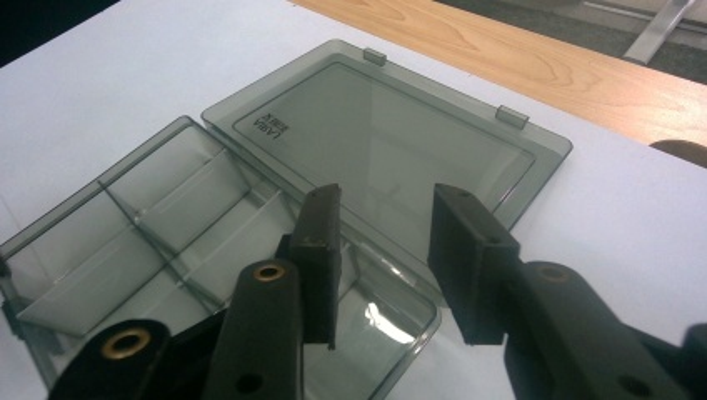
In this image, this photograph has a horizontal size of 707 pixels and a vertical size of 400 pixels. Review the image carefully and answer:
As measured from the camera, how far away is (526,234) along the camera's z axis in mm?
202

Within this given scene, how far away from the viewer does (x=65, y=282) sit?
0.176m

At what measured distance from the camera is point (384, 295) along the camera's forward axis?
19.2 centimetres

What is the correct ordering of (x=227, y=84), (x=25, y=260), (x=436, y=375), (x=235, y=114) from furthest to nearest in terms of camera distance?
(x=227, y=84) > (x=235, y=114) > (x=25, y=260) > (x=436, y=375)

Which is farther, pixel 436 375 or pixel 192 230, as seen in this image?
pixel 192 230

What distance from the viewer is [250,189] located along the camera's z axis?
0.788ft

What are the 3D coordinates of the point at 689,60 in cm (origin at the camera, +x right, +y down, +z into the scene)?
(110.4, -45.5, 118.4)

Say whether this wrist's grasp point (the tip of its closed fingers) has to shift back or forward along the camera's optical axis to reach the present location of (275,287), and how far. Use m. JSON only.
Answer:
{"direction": "back", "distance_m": 0.045}

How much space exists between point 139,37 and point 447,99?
1.050 feet

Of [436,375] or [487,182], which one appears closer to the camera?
[436,375]

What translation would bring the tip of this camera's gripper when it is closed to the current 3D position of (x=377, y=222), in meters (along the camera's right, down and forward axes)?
(0.006, 0.007, 0.107)

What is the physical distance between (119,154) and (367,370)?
248 millimetres

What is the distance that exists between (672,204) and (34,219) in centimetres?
41.0

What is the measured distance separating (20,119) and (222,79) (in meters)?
0.185

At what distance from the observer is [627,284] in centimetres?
18.1

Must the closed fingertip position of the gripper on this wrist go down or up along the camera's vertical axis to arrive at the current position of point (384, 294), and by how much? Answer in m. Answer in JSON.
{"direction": "down", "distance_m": 0.044}

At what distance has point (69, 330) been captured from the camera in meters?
0.191

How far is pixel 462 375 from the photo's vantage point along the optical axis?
16.9 cm

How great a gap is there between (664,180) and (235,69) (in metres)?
0.323

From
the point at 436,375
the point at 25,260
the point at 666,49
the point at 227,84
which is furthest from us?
the point at 666,49

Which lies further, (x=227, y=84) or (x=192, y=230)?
(x=227, y=84)

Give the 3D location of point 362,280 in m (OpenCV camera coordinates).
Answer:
(0.005, 0.044, 0.197)

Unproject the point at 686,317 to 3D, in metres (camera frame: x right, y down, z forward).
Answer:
(0.157, 0.056, 0.170)

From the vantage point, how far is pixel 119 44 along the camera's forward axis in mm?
367

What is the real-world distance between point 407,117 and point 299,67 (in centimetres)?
10.9

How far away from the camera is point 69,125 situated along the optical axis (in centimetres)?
30.8

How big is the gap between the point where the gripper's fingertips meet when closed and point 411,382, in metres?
0.100
